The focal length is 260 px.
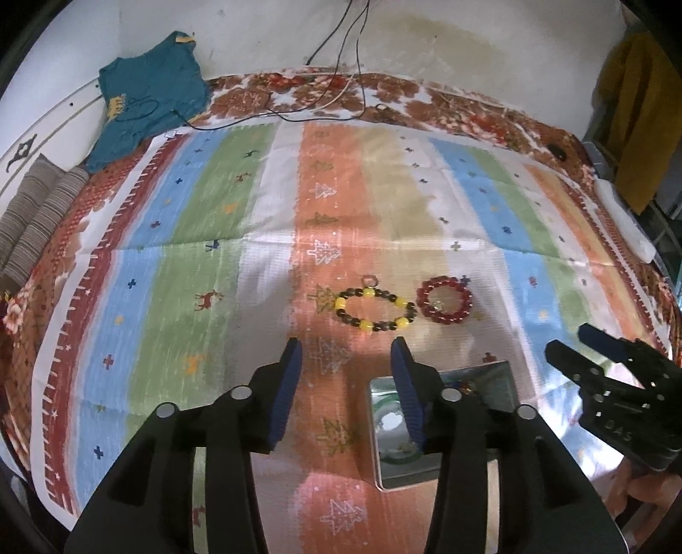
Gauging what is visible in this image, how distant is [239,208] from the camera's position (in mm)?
361

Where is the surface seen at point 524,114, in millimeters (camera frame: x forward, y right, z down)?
(759, 771, -719)

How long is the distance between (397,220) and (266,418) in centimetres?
35.3

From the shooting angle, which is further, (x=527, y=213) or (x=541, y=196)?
(x=541, y=196)

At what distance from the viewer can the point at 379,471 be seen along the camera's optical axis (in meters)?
0.146

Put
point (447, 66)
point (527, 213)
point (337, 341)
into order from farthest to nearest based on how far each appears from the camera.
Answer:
point (447, 66), point (527, 213), point (337, 341)

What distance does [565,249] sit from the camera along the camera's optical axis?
0.418m

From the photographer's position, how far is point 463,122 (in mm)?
677

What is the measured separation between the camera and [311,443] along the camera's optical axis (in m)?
0.199

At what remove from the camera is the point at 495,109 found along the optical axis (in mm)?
731

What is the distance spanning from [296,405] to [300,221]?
0.243 meters

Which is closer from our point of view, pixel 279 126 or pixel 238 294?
pixel 238 294

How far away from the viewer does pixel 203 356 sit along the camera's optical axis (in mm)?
234

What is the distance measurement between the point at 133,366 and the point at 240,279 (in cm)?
17.1

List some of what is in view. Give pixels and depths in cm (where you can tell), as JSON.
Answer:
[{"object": "metal tin", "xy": [498, 370], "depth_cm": 20.9}, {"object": "teal shirt", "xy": [145, 93]}, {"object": "yellow garment", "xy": [640, 107]}, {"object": "floral bedspread", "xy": [469, 114], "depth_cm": 69.1}, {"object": "striped cloth", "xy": [192, 256], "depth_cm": 30.1}, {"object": "red bead bracelet", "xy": [445, 301]}]

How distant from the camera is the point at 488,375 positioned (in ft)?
0.725

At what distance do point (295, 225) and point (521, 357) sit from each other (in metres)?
0.353

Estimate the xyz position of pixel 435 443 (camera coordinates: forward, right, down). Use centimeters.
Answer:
(6.6, 2.8, 5.0)
